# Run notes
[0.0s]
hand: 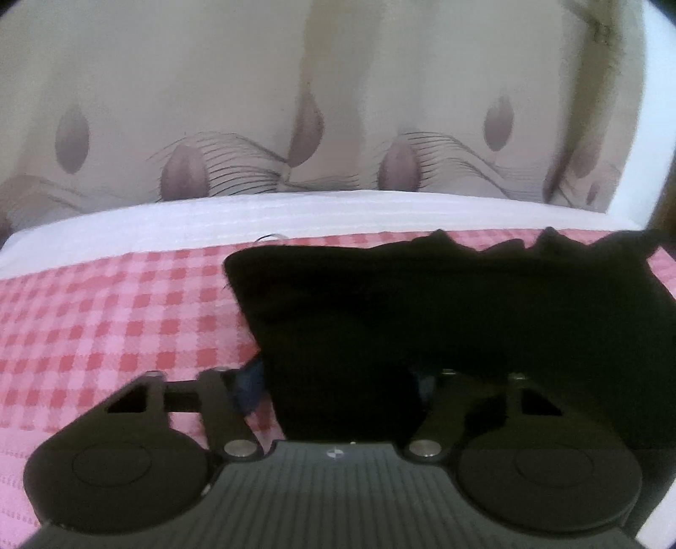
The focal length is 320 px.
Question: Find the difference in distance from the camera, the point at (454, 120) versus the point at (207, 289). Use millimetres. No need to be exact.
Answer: Approximately 108 millimeters

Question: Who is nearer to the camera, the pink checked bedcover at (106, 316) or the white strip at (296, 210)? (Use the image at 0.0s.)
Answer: The pink checked bedcover

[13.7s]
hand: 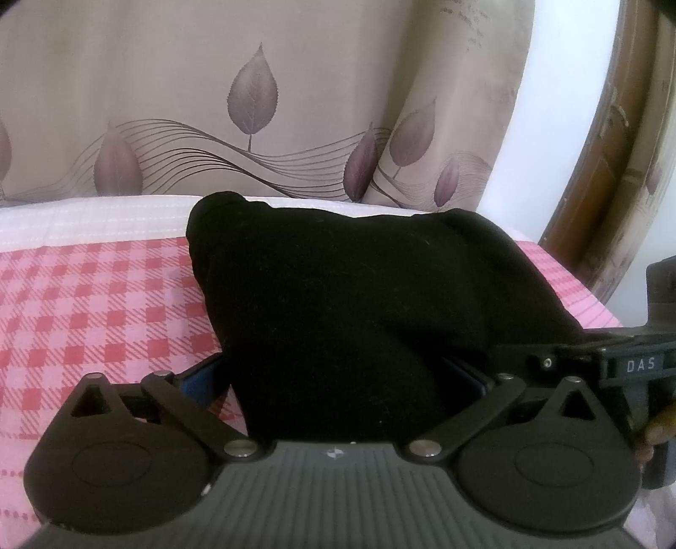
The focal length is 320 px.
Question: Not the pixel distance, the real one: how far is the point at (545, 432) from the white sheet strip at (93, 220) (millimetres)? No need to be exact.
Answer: Approximately 320 millimeters

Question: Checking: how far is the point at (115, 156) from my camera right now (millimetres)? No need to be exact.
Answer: Approximately 238 millimeters

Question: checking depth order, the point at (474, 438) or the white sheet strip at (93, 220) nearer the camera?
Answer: The point at (474, 438)

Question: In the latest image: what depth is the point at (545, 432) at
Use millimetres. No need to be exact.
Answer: Approximately 56 millimeters

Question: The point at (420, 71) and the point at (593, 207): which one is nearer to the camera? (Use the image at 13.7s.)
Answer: The point at (420, 71)

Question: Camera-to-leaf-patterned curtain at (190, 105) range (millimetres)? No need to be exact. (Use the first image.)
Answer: Approximately 252 millimeters

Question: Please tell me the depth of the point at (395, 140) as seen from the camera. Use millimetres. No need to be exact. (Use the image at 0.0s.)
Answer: Approximately 324 millimeters

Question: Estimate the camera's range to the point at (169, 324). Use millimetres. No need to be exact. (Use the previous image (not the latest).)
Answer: Approximately 186 millimeters

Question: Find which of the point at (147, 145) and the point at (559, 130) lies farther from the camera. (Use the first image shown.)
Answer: The point at (559, 130)

